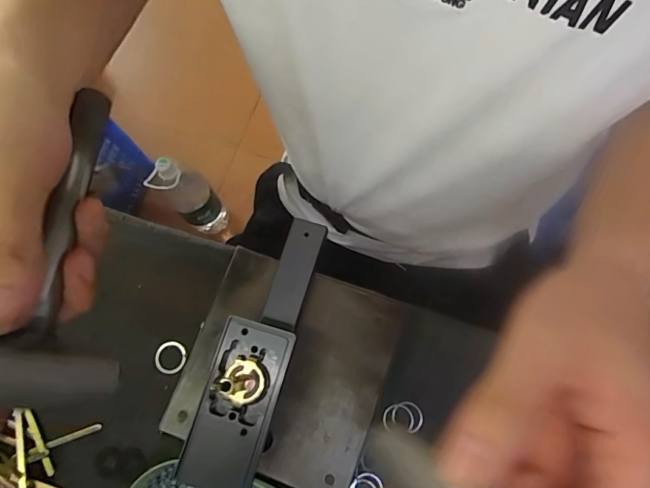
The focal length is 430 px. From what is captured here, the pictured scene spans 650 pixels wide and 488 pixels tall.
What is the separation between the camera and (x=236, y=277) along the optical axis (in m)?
0.348

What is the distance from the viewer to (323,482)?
0.308m

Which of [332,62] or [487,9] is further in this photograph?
[332,62]

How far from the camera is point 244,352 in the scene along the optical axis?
28.8cm

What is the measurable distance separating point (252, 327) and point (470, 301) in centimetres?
29.2

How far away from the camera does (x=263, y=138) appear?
1269 mm

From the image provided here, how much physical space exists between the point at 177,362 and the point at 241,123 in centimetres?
98.9

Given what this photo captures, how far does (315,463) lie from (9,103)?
0.286 meters

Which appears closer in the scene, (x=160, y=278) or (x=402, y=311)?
(x=402, y=311)

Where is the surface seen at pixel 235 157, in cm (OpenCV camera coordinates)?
(-25.4, -24.7, 122.8)

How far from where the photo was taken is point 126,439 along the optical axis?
0.346 m

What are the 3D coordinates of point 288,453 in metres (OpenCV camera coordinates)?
(-0.026, 0.152, 0.311)

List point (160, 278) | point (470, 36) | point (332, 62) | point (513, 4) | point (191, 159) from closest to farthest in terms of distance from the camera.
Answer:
point (513, 4)
point (470, 36)
point (332, 62)
point (160, 278)
point (191, 159)

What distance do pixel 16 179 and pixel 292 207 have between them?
366 millimetres

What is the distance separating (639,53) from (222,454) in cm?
32.4

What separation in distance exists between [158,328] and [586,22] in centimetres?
36.1

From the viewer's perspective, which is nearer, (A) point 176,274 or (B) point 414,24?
(B) point 414,24

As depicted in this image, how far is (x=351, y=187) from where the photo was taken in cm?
39.2

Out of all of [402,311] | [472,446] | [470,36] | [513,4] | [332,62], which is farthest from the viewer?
[402,311]

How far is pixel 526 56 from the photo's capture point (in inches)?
9.02

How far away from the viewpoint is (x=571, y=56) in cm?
22.1

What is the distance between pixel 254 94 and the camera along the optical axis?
1240 mm

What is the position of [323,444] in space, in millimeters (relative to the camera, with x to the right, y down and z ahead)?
(-1, 147, 313)
